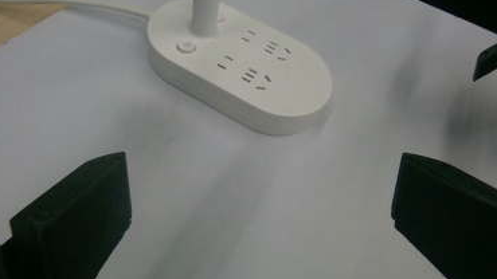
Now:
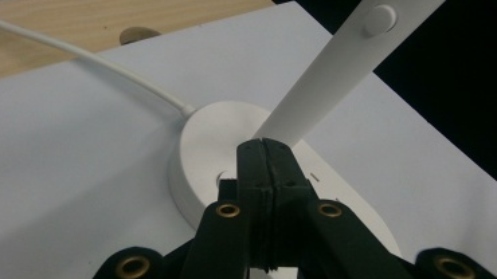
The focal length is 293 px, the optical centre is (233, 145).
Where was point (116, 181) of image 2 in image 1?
[116, 72]
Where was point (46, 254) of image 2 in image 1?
[87, 114]
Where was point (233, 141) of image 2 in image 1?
[183, 22]
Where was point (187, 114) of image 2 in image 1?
[148, 17]
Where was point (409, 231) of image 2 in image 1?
[351, 62]
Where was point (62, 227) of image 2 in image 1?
[92, 101]
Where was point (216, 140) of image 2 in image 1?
[172, 24]
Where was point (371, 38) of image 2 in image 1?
out of view
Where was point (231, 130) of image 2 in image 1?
[182, 17]
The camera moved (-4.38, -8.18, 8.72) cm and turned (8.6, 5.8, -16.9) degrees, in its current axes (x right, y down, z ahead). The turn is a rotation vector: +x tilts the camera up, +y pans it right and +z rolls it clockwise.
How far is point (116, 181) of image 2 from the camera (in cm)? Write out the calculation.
Match in image 1: (116, 72)
Lens distortion: small
Corrected for the turn = (116, 72) rotated by (-8.6, -5.8, 16.9) degrees = (106, 80)
Shift in y = 80 - 181 = -101 px
Pixels from centre = 80 - 145 = -65 px
Depth = (focal length * move down - pixels from centre * move ahead) / shift = (293 * (-8.18) - (-65) * 8.72) / (-101) = (-2396.74 - (-566.8)) / (-101) = -1829.94 / (-101) = 18.1 cm
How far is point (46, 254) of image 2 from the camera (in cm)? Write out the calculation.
Match in image 1: (87, 114)
Lens distortion: small
Corrected for the turn = (87, 114) rotated by (-8.6, -5.8, 16.9) degrees = (61, 110)
Shift in y = 110 - 254 = -144 px
Pixels from centre = 110 - 145 = -35 px
Depth = (focal length * move down - pixels from centre * move ahead) / shift = (293 * (-8.18) - (-35) * 8.72) / (-144) = (-2396.74 - (-305.2)) / (-144) = -2091.54 / (-144) = 14.5 cm
